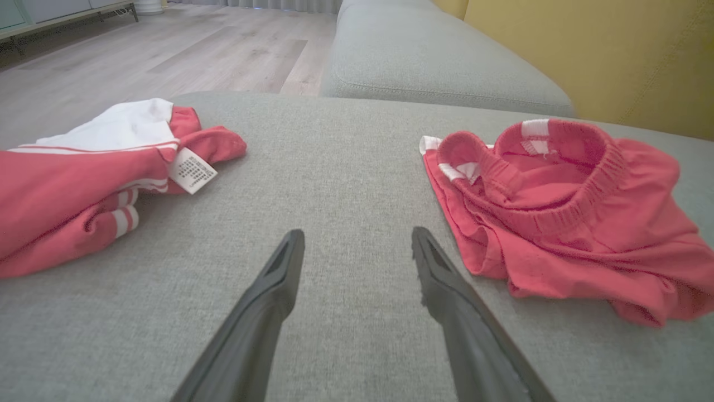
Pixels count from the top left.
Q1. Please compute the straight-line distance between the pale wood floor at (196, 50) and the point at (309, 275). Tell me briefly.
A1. Looks like 207.4 centimeters.

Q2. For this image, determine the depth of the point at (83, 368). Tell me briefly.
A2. Estimated at 12.6 centimeters.

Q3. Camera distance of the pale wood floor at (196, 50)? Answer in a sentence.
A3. I'd estimate 166.2 centimeters.

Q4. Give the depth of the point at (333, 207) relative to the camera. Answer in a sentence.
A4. The camera is 20.3 centimeters from the point at (333, 207).

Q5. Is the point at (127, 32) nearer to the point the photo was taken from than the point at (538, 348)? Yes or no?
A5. no

